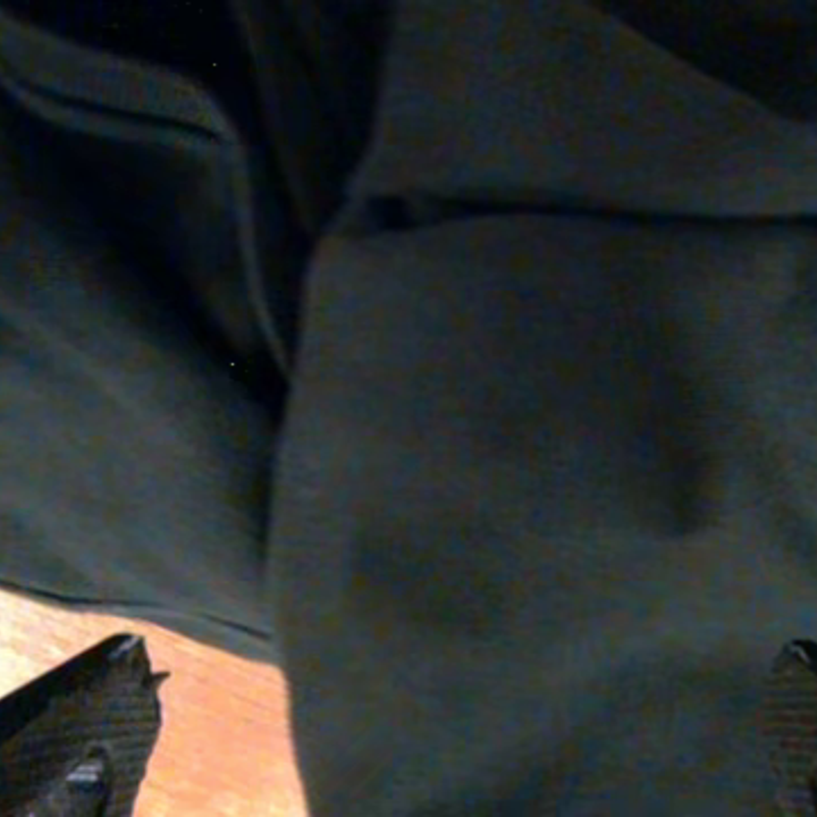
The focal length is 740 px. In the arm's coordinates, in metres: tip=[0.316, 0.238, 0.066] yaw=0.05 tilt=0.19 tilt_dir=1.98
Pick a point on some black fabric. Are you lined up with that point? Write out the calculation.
Black fabric: pixel (729, 359)
Going straight down, the gripper lands at: (479, 504)
Error right in the picture ≈ 0.050 m
Error up in the picture ≈ 0.031 m
Picture right, in the arm's axes = (cos(yaw), sin(yaw)) = (cos(0.05), sin(0.05)) = (0.999, 0.050)
Picture up, in the arm's axes = (-sin(yaw), cos(yaw)) = (-0.050, 0.999)
Move = error right × picture right + error up × picture up = 0.050 × (0.999, 0.050) + 0.031 × (-0.050, 0.999) = (0.048, 0.033) m
Goal = tip + move = (0.316, 0.238) + (0.048, 0.033) = (0.364, 0.271) m
Length of the move = √(0.048² + 0.033²) = 0.058 m
Lined up (within 0.02 m)? 0.058 ≥ 0.02, so no
